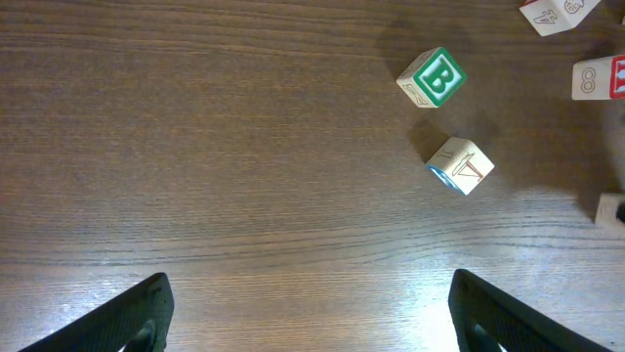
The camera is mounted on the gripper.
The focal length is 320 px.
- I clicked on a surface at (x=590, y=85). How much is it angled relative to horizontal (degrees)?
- 89 deg.
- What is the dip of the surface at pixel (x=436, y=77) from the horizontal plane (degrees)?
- 2 deg.
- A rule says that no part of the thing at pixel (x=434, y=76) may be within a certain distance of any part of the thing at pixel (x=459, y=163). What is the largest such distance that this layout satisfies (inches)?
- 1.4 inches.
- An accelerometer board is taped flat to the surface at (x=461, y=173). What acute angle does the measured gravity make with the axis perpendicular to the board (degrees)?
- 1 deg.
